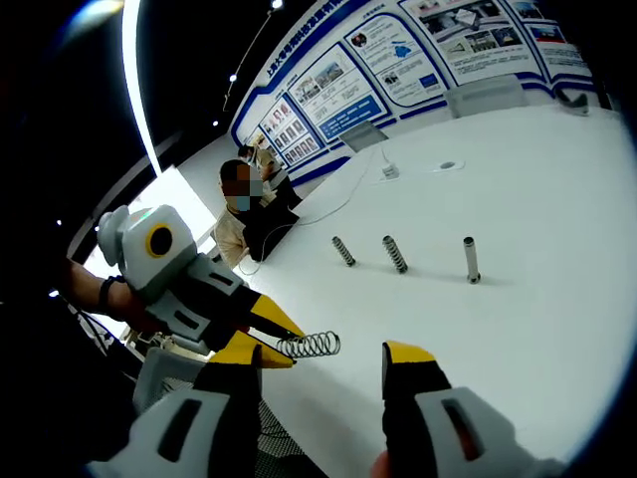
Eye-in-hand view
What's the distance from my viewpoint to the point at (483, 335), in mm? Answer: The depth is 140 mm.
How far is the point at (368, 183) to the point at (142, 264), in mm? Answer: Best guess: 626 mm.
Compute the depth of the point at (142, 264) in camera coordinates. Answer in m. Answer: That's 0.114 m.
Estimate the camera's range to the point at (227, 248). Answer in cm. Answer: It's roughly 96.5 cm from the lens.
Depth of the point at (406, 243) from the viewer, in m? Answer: It's about 0.315 m away.
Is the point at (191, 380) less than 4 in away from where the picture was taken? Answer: no
